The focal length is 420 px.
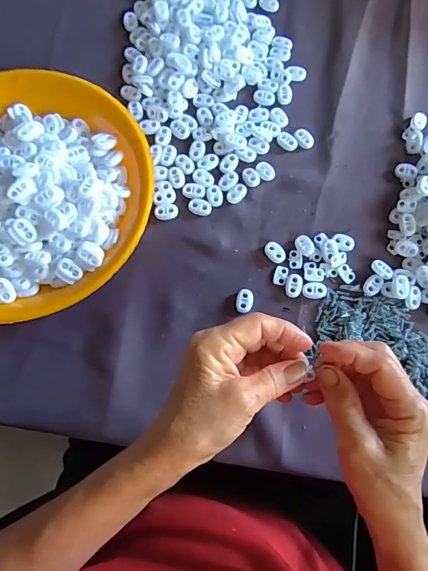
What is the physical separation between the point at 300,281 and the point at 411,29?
12.88 inches

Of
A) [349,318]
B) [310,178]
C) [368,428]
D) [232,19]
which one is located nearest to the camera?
[368,428]

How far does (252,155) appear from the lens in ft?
1.419

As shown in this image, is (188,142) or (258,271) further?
(188,142)

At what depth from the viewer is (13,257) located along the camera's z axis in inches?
15.14

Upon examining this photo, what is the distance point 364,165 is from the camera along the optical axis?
0.421 metres

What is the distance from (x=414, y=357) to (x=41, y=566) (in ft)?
1.057

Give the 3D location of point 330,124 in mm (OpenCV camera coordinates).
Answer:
(123, -167, 436)

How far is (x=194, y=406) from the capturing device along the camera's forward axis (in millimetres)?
246

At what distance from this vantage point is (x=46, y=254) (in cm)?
38.2

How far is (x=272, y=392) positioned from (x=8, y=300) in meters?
0.250

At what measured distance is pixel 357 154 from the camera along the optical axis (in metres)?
0.425

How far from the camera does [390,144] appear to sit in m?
0.427

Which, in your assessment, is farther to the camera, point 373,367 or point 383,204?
point 383,204

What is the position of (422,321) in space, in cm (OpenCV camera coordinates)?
(19.7, 3.4, 37.6)

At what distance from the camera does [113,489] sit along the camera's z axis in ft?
0.824

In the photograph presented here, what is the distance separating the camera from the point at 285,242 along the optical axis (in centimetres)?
40.6

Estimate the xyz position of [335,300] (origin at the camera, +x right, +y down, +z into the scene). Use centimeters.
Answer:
(11.5, 1.5, 38.5)

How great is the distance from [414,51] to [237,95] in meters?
0.206

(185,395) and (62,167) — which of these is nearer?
(185,395)

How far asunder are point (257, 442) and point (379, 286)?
18.3 centimetres

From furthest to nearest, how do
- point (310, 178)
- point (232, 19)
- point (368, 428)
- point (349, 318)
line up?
point (232, 19) → point (310, 178) → point (349, 318) → point (368, 428)

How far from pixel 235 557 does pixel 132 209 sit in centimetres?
31.1
